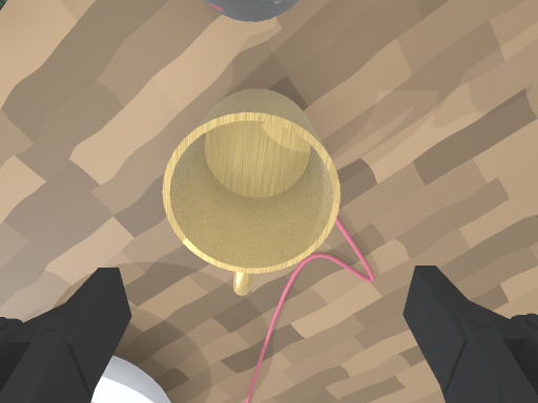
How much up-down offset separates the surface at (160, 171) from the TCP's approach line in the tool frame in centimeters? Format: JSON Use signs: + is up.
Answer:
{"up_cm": 0.4}
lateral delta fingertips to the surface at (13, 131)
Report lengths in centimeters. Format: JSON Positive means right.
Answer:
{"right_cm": -16.2}
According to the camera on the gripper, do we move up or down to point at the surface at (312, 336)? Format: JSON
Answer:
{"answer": "down"}
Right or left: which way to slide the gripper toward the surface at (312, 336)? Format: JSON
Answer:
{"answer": "right"}
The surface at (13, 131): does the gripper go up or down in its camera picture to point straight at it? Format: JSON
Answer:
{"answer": "up"}
